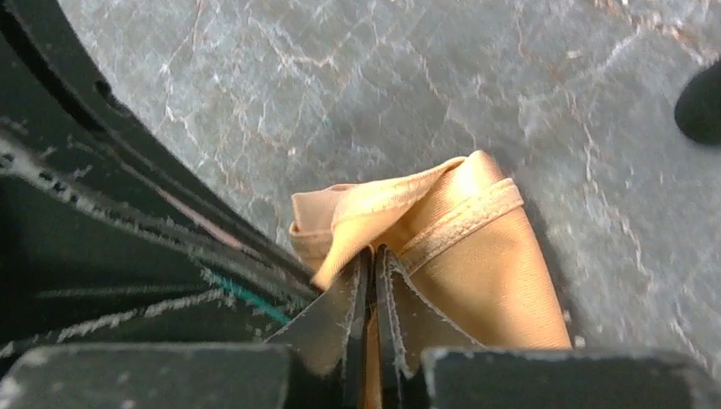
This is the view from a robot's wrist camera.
* **pixel (159,227) camera depth:** 9.6 cm
* **pixel (141,252) camera distance:** 10.1 cm
* **pixel (344,302) z-depth:** 10.0 cm
* **pixel (161,239) distance from viewpoint:** 9.7 cm
* **viewer distance to pixel (265,129):** 20.1 cm
* **pixel (369,119) z distance from camera:** 17.6 cm
* **dist pixel (265,129) to pixel (344,302):** 11.9 cm
* **pixel (149,66) depth from viewpoint:** 25.0 cm
